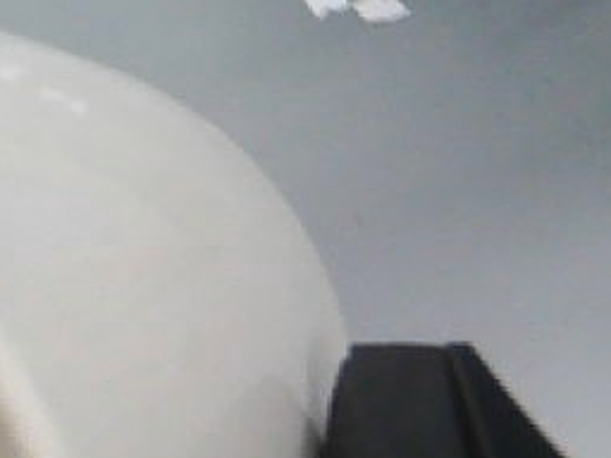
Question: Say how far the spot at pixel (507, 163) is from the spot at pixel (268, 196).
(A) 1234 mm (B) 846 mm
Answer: (A)

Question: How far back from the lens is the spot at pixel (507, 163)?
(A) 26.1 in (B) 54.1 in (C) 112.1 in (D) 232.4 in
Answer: (B)

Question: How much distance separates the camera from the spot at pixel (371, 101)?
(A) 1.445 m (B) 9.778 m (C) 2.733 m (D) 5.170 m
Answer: (A)

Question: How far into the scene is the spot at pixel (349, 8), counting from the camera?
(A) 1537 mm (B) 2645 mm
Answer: (A)

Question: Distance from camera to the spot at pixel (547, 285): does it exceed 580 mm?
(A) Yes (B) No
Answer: (A)

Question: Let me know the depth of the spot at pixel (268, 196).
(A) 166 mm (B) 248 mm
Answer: (A)

